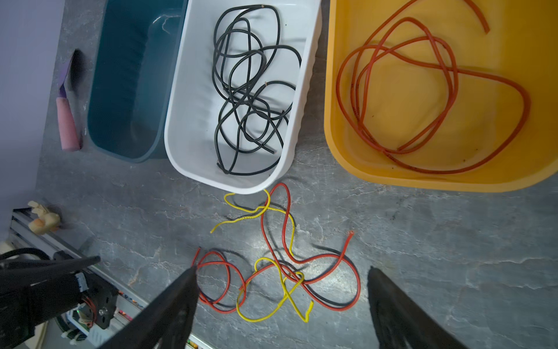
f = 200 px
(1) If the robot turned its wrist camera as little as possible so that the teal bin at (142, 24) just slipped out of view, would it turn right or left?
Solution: right
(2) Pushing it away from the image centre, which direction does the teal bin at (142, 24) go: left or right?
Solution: left
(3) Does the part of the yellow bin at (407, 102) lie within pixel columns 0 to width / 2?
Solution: no
